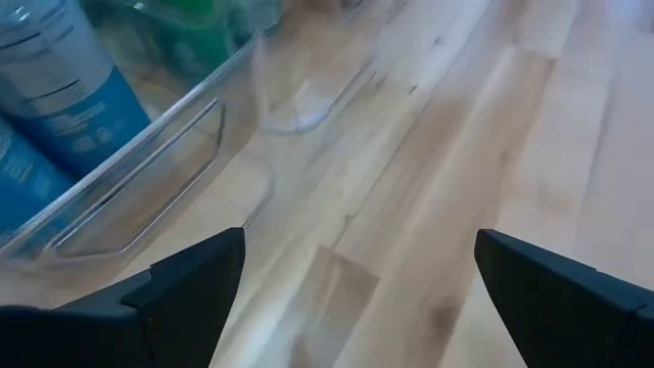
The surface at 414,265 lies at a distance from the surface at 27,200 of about 0.210 m.
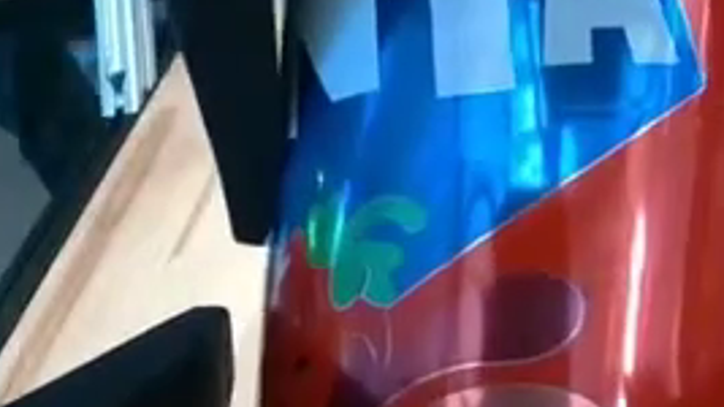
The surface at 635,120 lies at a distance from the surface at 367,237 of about 0.029 m.
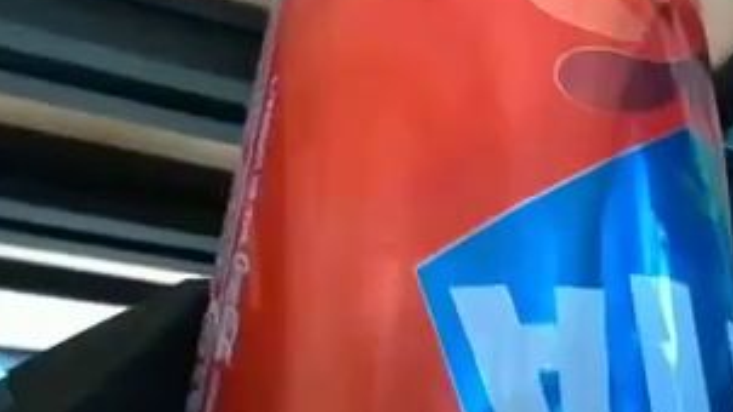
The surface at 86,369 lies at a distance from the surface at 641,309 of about 0.053 m.
